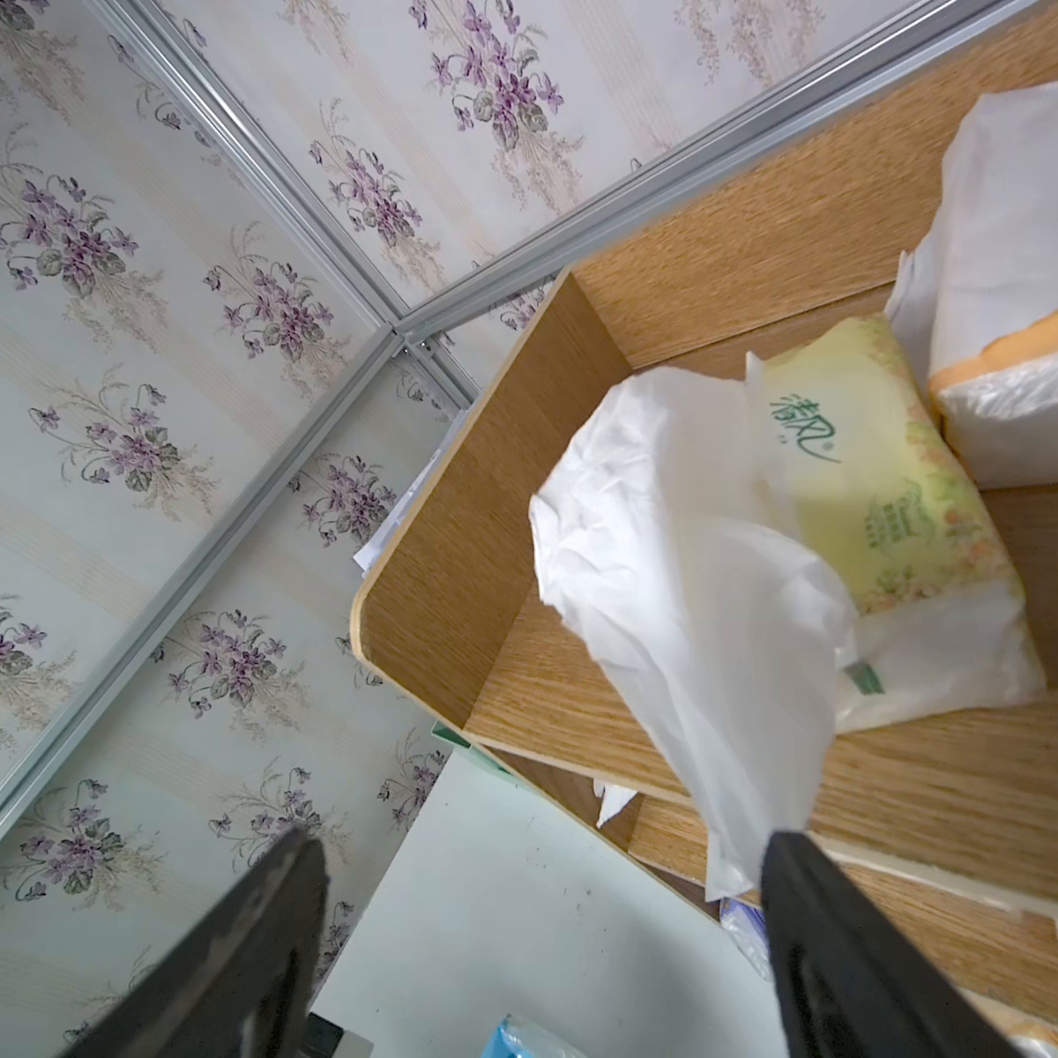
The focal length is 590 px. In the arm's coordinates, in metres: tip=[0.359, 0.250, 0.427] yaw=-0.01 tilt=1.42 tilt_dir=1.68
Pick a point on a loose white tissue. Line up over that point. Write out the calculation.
Loose white tissue: at (685, 594)
Going straight down, the gripper lands at: (787, 1039)
Gap right in the image: about 0.036 m (measured parallel to the ground, though from here the point appears left of the landing spot)
Gap up in the image: about 0.036 m
Image right, in the arm's axes = (cos(yaw), sin(yaw)) = (cos(-0.01), sin(-0.01)) = (1.000, -0.010)
Image up, in the arm's axes = (-sin(yaw), cos(yaw)) = (0.010, 1.000)
Move = gap right * image right + gap up * image up = 0.036 * (1.000, -0.010) + 0.036 * (0.010, 1.000) = (0.036, 0.036) m
Target = tip + move = (0.359, 0.250) + (0.036, 0.036) = (0.395, 0.286) m
Length of the move = sqrt(0.036^2 + 0.036^2) = 0.051 m
Already lined up (within 0.02 m)? 0.051 >= 0.02, so no
